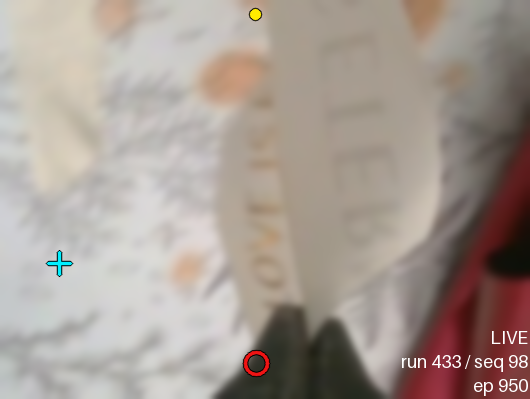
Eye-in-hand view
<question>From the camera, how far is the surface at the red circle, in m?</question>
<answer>0.113</answer>
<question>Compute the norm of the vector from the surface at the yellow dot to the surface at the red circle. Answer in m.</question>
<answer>0.158</answer>
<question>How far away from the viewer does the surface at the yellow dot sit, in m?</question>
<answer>0.249</answer>
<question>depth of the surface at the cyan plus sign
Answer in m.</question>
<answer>0.282</answer>
